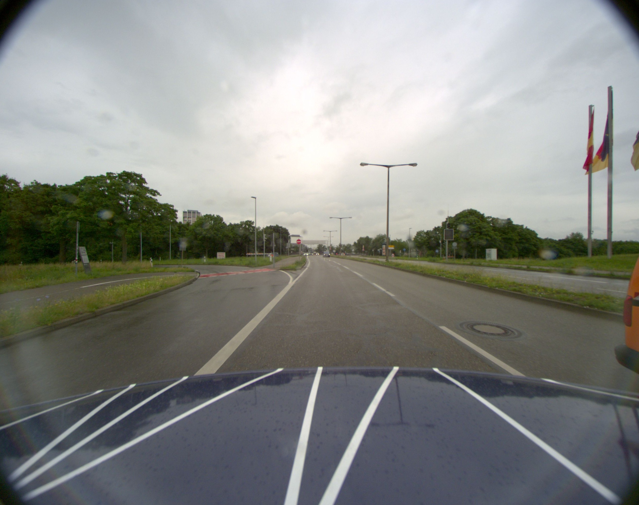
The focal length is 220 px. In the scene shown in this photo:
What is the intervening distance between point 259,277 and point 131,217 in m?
17.6

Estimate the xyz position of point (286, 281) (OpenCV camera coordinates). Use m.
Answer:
(-1.89, 1.46, 12.37)

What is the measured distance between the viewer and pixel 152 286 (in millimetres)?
9132

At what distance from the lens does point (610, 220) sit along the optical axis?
24659 mm

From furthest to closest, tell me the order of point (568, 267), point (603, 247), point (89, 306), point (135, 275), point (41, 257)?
point (41, 257), point (135, 275), point (89, 306), point (568, 267), point (603, 247)

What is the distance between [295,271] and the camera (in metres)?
18.6

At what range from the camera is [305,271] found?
1781 cm

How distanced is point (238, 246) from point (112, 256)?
30.3 meters

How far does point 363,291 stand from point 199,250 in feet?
239

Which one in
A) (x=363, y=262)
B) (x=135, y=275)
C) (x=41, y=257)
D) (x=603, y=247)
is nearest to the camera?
(x=603, y=247)

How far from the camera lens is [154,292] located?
909 centimetres

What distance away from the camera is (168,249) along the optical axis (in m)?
62.2

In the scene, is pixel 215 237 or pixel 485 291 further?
pixel 215 237

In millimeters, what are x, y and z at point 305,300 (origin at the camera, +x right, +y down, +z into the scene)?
(-525, 1537, 7640)

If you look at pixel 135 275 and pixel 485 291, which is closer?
pixel 485 291

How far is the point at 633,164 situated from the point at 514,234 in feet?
86.6

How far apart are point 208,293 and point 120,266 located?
17.1m

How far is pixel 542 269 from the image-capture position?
10.0ft

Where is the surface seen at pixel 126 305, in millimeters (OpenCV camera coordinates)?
(-6100, 1592, 7051)

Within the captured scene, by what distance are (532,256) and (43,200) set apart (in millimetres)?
40898

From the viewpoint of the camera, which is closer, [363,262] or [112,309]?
[112,309]

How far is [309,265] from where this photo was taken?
25.2 meters

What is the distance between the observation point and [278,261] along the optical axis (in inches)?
1286
